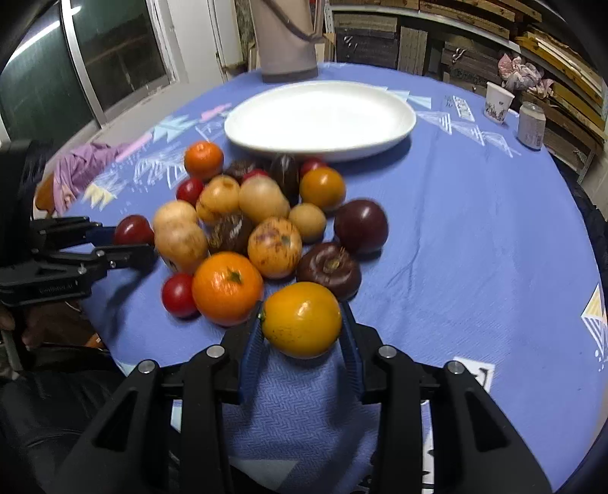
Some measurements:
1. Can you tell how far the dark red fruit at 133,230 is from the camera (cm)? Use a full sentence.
The scene depth at the dark red fruit at 133,230 is 15.5 cm.
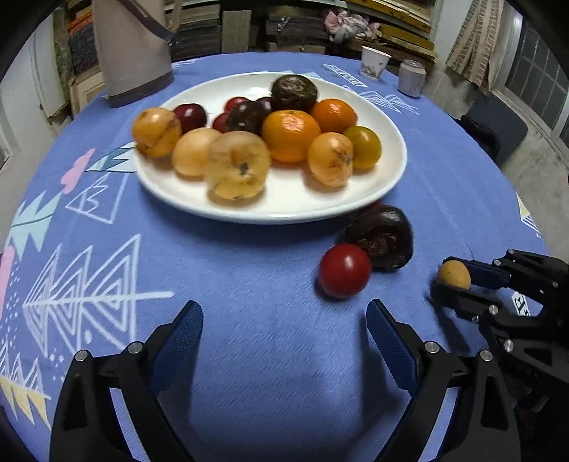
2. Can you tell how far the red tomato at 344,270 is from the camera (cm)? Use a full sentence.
The scene depth at the red tomato at 344,270 is 10.9 cm.
